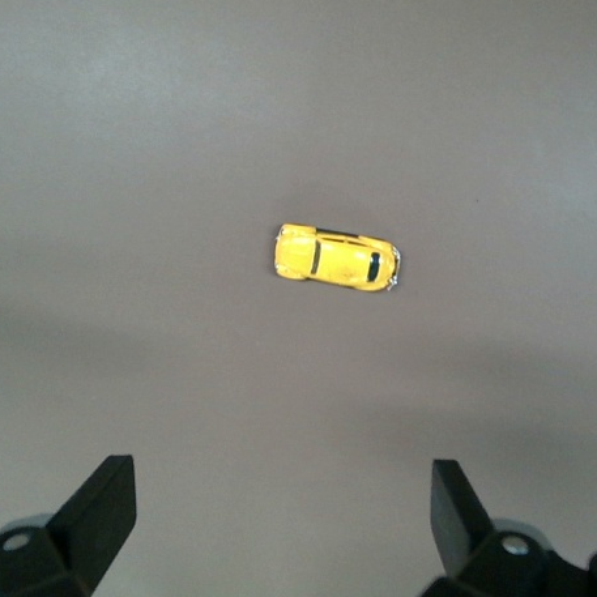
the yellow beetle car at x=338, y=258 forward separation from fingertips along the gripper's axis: 26.6 centimeters
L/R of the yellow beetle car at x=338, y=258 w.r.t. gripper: Right
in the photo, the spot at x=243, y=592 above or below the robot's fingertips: Below
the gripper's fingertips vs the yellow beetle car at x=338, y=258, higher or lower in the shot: Lower
